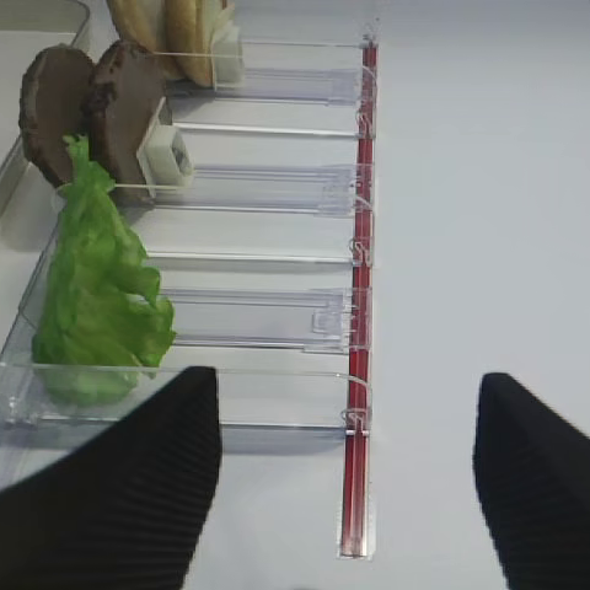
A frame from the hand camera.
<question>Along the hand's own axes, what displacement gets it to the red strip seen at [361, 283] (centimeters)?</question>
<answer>Right: 0.5 centimeters / down: 6.4 centimeters / forward: 21.9 centimeters</answer>
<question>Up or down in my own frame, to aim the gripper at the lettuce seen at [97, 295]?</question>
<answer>Down</answer>
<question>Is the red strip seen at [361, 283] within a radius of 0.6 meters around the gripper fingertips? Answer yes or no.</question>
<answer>Yes</answer>
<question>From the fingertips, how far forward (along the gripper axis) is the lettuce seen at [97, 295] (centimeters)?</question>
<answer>14.7 centimeters</answer>
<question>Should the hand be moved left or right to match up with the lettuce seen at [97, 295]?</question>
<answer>Left</answer>
